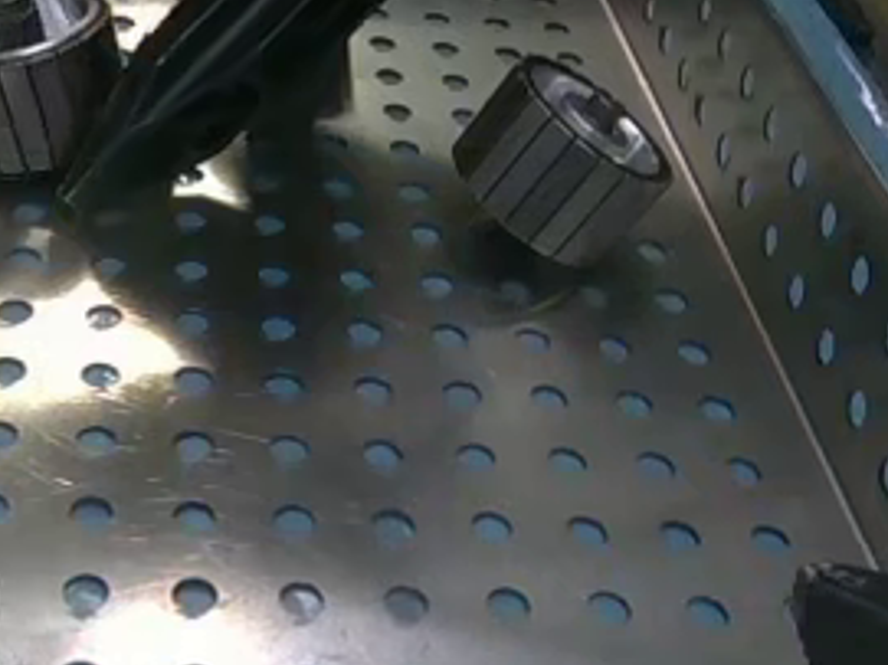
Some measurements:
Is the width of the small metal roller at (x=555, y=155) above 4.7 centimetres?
No.
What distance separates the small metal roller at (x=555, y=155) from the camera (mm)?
223
